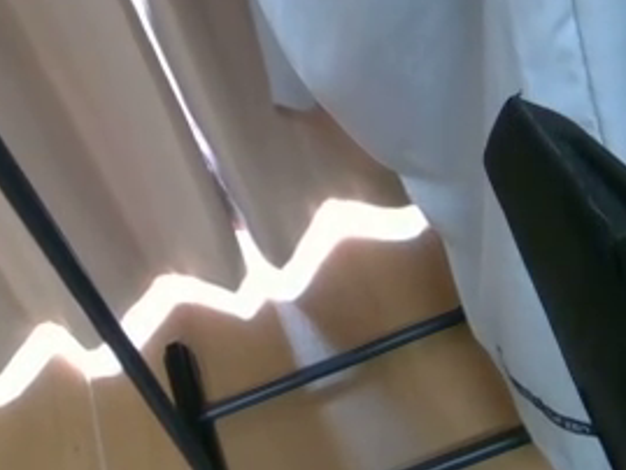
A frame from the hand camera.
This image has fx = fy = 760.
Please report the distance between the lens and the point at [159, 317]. 1051 millimetres
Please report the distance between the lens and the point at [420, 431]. 923 millimetres
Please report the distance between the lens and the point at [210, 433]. 965 millimetres
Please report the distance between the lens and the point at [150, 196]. 897 millimetres
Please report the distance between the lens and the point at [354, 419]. 944 millimetres
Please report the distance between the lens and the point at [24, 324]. 997 millimetres
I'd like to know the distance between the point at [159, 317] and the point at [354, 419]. 297 millimetres
